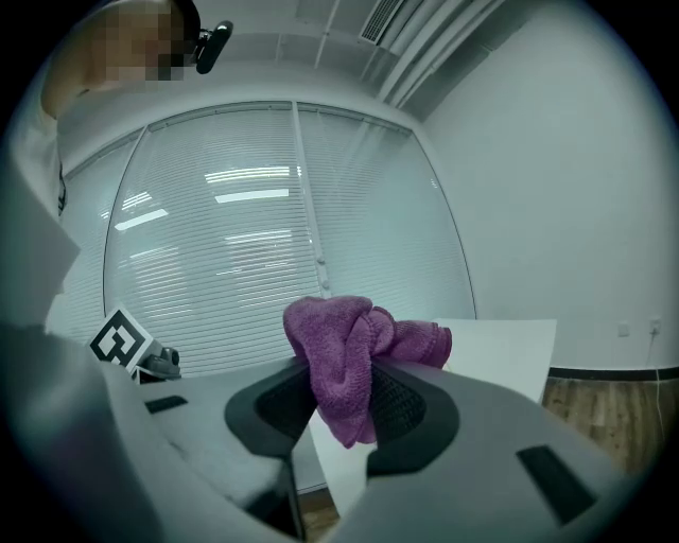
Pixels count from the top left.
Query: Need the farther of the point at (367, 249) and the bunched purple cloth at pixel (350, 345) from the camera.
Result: the point at (367, 249)
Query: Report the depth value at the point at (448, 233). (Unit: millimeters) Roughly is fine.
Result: 1052 millimetres
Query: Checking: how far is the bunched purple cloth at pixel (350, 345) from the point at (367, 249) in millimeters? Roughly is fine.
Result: 728 millimetres
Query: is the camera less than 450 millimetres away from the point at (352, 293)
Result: nope
